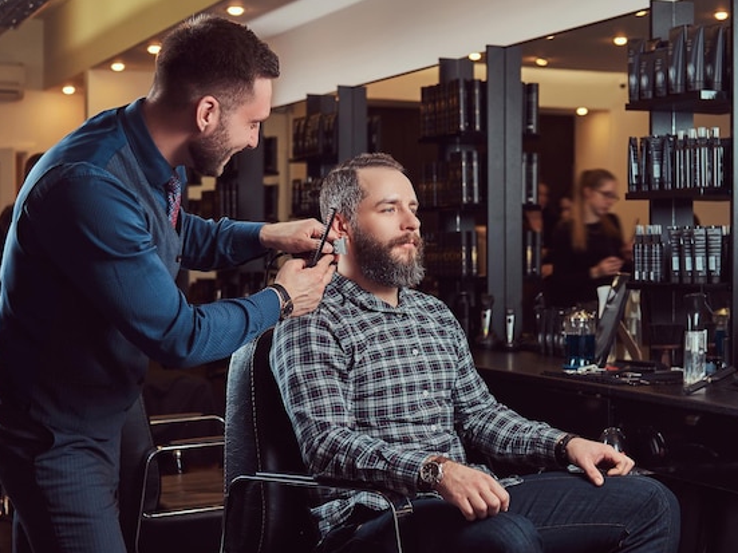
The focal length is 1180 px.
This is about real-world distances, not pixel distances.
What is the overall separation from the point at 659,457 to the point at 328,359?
3.99ft

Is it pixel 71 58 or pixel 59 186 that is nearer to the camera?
pixel 59 186

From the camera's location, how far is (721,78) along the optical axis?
4105 millimetres

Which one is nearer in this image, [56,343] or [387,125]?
[56,343]

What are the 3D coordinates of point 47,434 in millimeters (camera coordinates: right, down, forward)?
(-554, 273, 2043)

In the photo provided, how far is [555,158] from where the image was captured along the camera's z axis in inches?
270

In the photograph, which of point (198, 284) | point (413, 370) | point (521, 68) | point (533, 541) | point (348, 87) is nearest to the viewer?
point (533, 541)

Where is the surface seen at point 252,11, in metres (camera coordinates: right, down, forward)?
(-0.75, -1.71, 7.62)

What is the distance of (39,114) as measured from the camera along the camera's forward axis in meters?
11.8

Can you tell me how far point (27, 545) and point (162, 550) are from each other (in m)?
1.35

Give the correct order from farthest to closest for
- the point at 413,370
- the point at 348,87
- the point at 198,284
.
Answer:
the point at 198,284
the point at 348,87
the point at 413,370

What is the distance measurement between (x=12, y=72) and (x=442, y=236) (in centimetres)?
701

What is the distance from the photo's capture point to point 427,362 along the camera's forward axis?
9.33 feet

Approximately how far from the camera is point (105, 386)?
6.83ft

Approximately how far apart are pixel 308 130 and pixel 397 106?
0.65 m

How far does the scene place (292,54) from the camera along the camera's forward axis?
8.59 metres

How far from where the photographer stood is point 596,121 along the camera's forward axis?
6.40 m

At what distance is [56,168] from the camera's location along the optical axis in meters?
1.96

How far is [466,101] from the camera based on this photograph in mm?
5576

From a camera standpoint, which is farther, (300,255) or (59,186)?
(300,255)

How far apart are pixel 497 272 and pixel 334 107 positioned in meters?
2.42

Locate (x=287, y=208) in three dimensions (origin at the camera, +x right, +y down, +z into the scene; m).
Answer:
(-0.58, -0.48, 8.34)

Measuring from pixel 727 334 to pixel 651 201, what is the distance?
0.76 metres
